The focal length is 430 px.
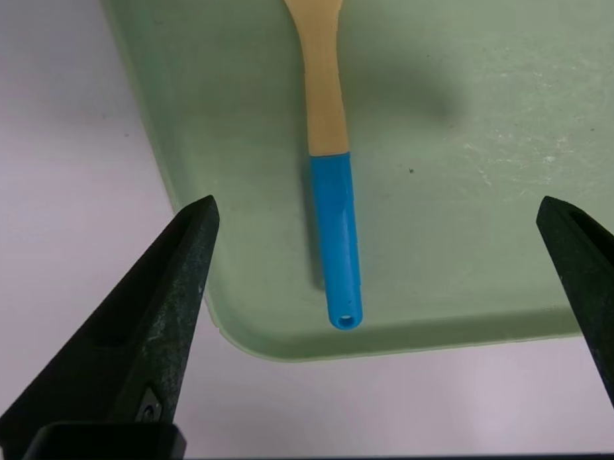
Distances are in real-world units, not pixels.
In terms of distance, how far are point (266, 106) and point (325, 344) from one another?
11.6cm

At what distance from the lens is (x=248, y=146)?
0.520 ft

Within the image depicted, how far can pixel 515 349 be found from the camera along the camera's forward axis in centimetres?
21.3

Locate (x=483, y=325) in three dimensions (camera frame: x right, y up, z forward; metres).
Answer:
(0.085, -0.046, 0.199)

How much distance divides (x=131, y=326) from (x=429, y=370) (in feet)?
0.60

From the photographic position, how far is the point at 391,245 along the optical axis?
180mm

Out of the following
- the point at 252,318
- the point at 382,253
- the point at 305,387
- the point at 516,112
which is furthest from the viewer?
the point at 305,387

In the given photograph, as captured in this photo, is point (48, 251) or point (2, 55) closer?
point (2, 55)

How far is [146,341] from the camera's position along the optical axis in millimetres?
77

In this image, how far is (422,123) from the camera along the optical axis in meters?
0.15

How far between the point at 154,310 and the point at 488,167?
130 millimetres

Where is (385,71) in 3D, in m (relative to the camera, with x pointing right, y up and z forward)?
(0.027, 0.054, 0.142)

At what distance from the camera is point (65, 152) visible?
165 mm

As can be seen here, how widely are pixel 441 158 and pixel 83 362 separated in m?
0.13

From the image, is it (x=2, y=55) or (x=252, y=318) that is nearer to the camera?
(x=2, y=55)

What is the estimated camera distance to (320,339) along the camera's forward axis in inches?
8.17

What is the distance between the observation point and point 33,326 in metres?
0.21

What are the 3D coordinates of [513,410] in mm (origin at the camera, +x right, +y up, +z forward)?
(121, -106, 241)

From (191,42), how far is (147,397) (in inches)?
4.33

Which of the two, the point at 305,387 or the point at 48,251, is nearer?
the point at 48,251

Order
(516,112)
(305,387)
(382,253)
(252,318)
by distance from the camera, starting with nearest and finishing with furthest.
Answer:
(516,112) → (382,253) → (252,318) → (305,387)

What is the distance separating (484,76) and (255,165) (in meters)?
0.09

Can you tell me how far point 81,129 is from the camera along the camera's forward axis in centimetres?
16.0
